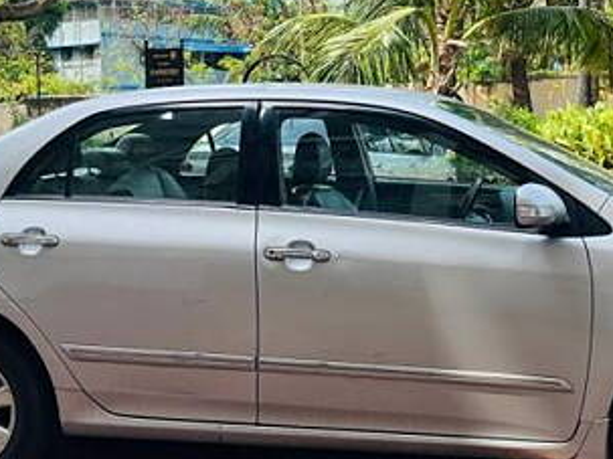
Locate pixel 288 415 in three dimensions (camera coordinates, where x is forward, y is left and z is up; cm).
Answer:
(389, 6, -69)

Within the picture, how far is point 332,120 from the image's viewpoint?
4.01 meters

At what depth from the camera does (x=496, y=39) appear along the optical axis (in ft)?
40.6

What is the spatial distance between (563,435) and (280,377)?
3.42 ft

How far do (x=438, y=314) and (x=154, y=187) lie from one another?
1242 millimetres

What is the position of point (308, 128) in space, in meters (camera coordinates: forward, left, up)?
(4.00, -0.01, 0.39)

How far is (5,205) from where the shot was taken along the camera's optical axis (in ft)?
13.6

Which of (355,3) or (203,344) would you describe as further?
(355,3)

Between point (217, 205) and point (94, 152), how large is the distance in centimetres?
60

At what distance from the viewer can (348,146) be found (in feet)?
13.1

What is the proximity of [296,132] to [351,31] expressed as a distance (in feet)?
25.7

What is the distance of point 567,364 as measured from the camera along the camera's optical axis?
11.7 ft

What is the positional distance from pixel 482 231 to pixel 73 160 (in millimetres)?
1670

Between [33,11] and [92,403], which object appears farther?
[33,11]

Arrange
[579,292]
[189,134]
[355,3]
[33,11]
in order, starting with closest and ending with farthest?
1. [579,292]
2. [189,134]
3. [355,3]
4. [33,11]

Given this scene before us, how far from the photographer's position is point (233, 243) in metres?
3.85

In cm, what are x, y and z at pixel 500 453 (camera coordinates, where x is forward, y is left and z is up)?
(370, -70, -80)

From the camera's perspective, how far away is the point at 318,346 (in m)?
3.78

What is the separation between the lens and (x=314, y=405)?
152 inches

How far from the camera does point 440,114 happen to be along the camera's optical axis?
3.95 metres

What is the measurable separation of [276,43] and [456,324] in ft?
32.1

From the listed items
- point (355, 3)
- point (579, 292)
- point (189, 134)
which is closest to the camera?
point (579, 292)
